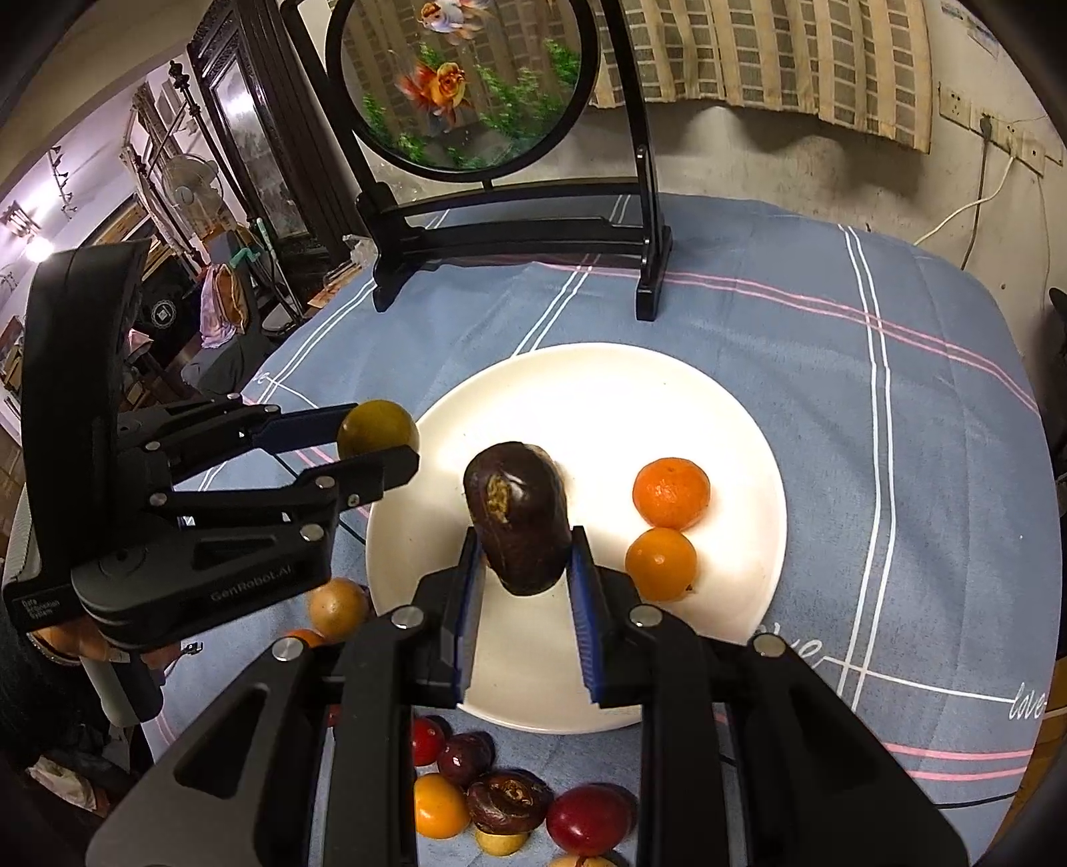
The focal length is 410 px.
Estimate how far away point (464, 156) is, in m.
0.353
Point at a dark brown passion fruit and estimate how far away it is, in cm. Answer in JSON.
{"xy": [517, 517], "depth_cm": 9.6}
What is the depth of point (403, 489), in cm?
27.7
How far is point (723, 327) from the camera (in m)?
0.313
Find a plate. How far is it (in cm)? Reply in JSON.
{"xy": [599, 399], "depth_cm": 29.2}
